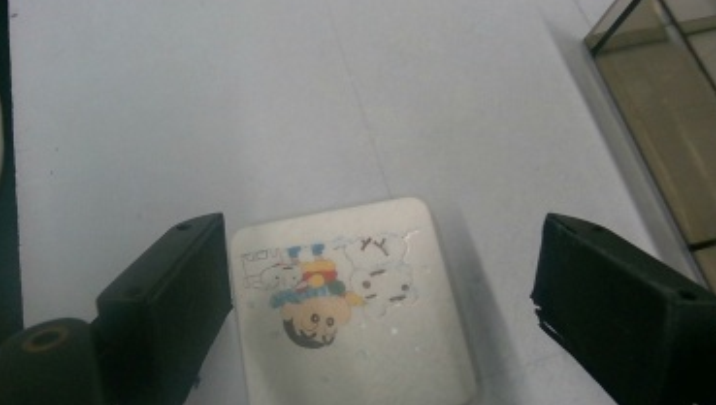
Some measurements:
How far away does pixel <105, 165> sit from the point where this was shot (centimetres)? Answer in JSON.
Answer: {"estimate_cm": 12.8}
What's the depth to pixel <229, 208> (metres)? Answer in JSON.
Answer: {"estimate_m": 0.125}
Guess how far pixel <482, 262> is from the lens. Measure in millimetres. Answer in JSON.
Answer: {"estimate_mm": 125}
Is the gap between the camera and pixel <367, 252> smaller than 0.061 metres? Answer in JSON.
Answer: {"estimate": false}
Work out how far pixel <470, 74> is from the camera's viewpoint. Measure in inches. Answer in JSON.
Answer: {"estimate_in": 5.8}
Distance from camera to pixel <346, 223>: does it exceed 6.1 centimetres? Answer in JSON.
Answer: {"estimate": true}
